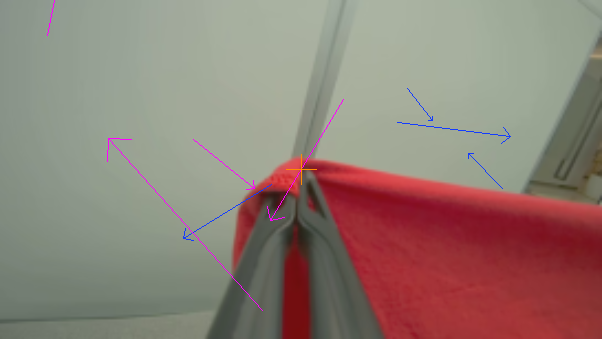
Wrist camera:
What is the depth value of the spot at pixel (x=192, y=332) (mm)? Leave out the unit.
399
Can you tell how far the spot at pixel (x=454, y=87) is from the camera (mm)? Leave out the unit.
787
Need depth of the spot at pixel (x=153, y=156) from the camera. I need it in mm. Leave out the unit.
546
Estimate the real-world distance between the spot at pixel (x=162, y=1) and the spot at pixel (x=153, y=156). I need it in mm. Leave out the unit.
293
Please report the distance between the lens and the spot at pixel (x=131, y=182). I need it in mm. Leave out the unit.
549
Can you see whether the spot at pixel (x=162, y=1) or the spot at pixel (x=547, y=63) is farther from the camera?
spot at pixel (x=547, y=63)
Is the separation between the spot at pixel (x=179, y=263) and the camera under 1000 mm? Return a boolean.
True
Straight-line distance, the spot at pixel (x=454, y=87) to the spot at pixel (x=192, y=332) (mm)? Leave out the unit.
860
